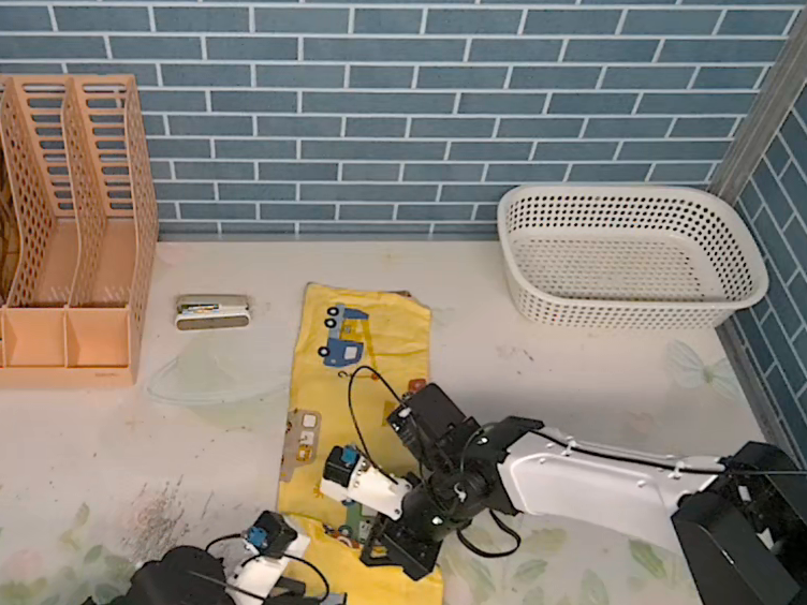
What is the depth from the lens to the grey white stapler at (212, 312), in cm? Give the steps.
Edges: (172, 312), (252, 312)
Real size ≈ 11.3 cm
Size in the image = 252 - 172 = 80 px
Focal length ≈ 790 px
Depth = focal length * real size / size in the image = 790 * 11.3 / 80 = 111.6 cm
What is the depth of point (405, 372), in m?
1.053
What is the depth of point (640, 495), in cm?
54.3
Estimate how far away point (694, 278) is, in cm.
118.7
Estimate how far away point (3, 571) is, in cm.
90.2
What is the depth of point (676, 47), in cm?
102.0
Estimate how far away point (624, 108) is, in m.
1.090
